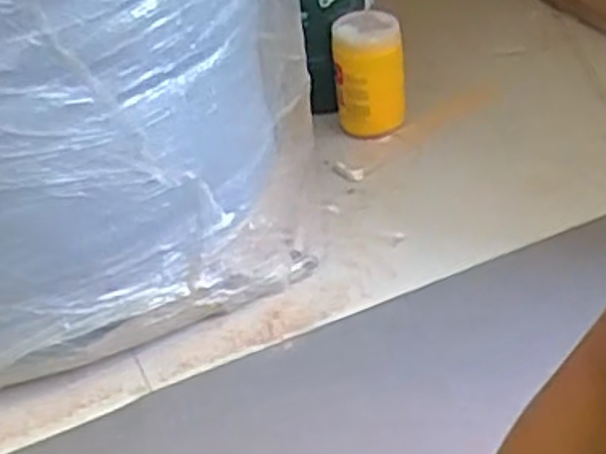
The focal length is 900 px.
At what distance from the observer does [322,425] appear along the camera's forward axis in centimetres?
84.2

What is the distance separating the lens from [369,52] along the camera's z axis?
116.9cm

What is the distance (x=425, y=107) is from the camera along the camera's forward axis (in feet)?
3.980

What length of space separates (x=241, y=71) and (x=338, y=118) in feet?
1.254

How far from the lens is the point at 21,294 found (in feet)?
2.612

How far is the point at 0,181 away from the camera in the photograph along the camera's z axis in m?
0.720

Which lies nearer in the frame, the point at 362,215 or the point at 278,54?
the point at 278,54

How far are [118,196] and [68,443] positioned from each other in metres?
0.258

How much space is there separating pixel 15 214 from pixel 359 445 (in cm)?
35.7

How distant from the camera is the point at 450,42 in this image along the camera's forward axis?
1235mm

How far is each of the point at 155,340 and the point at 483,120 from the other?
61.3 centimetres

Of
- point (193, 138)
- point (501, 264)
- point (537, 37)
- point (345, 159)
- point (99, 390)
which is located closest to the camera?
point (193, 138)

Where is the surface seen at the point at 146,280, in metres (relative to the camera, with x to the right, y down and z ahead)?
(-0.146, 0.050, 0.863)

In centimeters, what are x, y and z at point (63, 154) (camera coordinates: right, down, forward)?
(-18.9, -5.8, 73.3)

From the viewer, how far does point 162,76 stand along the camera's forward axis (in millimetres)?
753

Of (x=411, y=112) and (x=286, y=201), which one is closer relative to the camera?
(x=286, y=201)

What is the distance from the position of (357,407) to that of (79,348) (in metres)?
0.266

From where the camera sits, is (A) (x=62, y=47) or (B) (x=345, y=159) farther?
(B) (x=345, y=159)

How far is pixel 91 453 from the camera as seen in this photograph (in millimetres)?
857

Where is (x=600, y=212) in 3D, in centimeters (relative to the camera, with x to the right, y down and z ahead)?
(36.0, -1.7, 107.2)

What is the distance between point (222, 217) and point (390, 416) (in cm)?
25.2

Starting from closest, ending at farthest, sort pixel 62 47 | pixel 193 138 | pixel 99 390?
pixel 62 47
pixel 193 138
pixel 99 390

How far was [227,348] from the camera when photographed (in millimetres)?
959
